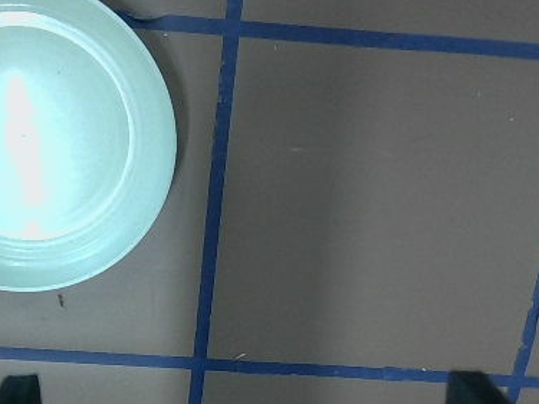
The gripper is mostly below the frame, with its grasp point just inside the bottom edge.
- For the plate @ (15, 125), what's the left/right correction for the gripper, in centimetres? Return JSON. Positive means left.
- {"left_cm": 13.1}
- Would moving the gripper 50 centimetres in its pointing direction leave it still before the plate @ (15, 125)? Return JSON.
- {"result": false}
